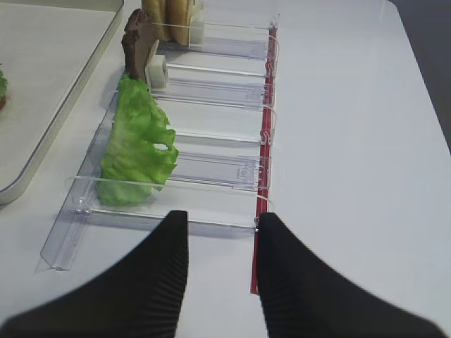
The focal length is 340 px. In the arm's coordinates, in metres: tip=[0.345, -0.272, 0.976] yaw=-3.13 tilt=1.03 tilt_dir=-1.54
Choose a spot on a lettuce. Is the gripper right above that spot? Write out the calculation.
Lettuce: pixel (134, 144)
Spot straight below the gripper: (234, 333)
Gap right in the picture ≈ -0.082 m
Gap up in the picture ≈ 0.137 m
Picture right, in the arm's axes = (cos(yaw), sin(yaw)) = (cos(-3.13), sin(-3.13)) = (-1.000, -0.012)
Picture up, in the arm's axes = (-sin(yaw), cos(yaw)) = (0.012, -1.000)
Move = gap right × picture right + gap up × picture up = -0.082 × (-1.000, -0.012) + 0.137 × (0.012, -1.000) = (0.084, -0.136) m
New position = tip + move = (0.345, -0.272) + (0.084, -0.136) = (0.429, -0.408) m
Distance to move = √(0.084² + (-0.136)²) = 0.160 m
Lined up (within 0.02 m)? 0.160 ≥ 0.02, so no
